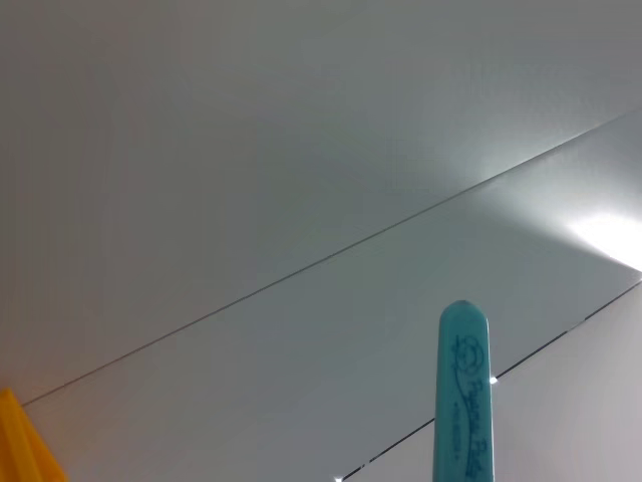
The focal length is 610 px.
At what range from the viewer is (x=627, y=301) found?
41.86 inches

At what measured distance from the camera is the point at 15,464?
0.409 meters

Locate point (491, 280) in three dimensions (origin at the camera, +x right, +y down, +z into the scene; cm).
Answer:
(22.8, 4.8, 79.2)

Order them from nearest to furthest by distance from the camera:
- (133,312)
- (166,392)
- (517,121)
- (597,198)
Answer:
(133,312) → (166,392) → (517,121) → (597,198)

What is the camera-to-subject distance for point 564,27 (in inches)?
23.48

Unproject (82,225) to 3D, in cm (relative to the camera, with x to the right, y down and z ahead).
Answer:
(-16.1, -1.2, 42.7)

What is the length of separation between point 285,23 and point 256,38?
24 mm

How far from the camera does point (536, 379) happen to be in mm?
959

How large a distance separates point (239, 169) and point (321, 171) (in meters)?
0.082

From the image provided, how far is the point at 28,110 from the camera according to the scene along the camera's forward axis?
1.200ft

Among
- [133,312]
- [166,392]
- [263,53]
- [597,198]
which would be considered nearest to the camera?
[263,53]

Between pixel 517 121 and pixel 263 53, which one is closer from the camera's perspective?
pixel 263 53

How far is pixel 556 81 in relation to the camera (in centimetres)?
63.9

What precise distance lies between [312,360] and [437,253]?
0.609ft

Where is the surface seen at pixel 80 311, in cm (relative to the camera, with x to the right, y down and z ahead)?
(-17.7, 5.2, 46.6)

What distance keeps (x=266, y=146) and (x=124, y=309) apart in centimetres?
17.2

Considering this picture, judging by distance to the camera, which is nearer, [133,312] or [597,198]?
[133,312]

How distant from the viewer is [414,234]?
64.9cm

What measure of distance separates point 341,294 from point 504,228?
0.238 m

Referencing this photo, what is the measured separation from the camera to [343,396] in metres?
0.745

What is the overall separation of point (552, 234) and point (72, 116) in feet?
2.100

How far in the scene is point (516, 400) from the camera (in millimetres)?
936

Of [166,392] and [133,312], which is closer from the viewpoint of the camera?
[133,312]
